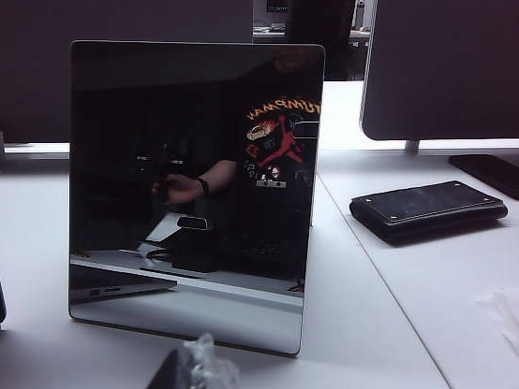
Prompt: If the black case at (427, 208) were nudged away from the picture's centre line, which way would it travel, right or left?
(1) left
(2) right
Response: 2

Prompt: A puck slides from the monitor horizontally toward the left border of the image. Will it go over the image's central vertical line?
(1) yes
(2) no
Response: 1

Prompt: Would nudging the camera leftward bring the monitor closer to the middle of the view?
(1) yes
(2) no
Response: 2

